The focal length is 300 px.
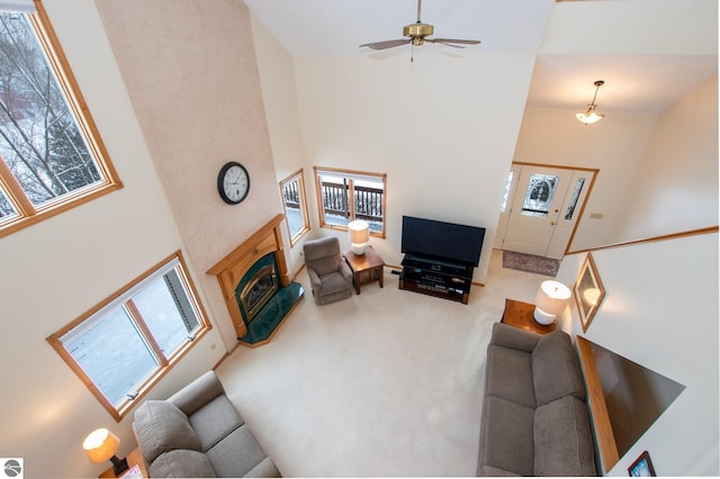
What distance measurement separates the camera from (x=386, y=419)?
12.2 feet

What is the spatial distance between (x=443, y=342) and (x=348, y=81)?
441 centimetres

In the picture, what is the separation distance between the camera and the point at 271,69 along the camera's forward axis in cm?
458

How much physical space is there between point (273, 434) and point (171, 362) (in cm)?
151

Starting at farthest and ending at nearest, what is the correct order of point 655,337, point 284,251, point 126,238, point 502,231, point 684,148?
1. point 502,231
2. point 284,251
3. point 684,148
4. point 126,238
5. point 655,337

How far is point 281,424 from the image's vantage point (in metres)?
3.70

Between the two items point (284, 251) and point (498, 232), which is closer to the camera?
point (284, 251)

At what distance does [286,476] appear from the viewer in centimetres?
325

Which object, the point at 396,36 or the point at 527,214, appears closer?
the point at 396,36

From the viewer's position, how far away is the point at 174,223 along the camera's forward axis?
3.38 meters

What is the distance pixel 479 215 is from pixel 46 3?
5.39 m

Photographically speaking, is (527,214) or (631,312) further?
(527,214)

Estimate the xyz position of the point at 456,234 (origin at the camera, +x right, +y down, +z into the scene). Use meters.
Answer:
(1.66, -0.09, 5.23)

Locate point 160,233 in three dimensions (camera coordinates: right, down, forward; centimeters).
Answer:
(-214, -7, 324)

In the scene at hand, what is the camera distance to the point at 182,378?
3832 millimetres

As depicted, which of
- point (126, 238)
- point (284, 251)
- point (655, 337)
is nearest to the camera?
point (655, 337)

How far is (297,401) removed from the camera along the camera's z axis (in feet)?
12.9

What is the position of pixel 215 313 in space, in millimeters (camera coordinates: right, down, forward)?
(-1998, 1019, 4184)

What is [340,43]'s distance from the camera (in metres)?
4.39

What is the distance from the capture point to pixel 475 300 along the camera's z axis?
5.50m

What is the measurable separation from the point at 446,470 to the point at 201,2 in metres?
5.77

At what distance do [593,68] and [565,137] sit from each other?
1865 millimetres

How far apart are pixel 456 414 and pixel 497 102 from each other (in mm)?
4205
